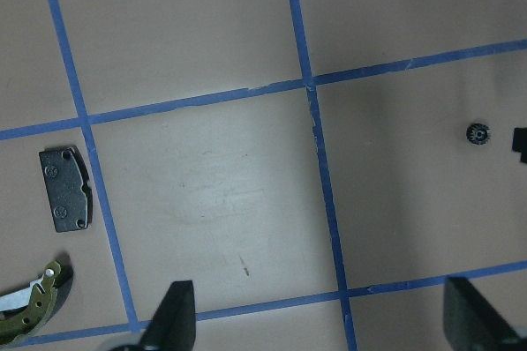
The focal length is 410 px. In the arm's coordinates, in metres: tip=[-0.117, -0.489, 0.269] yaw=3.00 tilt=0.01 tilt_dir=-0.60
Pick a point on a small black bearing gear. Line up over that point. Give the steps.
Small black bearing gear: pixel (478, 132)
Going straight down, the gripper lands at: (300, 166)
Offset right in the picture ≈ 0.185 m
Offset up in the picture ≈ 0.032 m
Picture right, in the arm's axes = (cos(yaw), sin(yaw)) = (cos(3.00), sin(3.00)) = (-0.990, 0.141)
Picture up, in the arm's axes = (-sin(yaw), cos(yaw)) = (-0.141, -0.990)
Move = offset right × picture right + offset up × picture up = 0.185 × (-0.990, 0.141) + 0.032 × (-0.141, -0.990) = (-0.188, -0.006) m
New position = tip + move = (-0.117, -0.489) + (-0.188, -0.006) = (-0.305, -0.495) m
Length of the move = √((-0.188)² + (-0.006)²) = 0.188 m
Already lined up (within 0.02 m)? 0.188 ≥ 0.02, so no
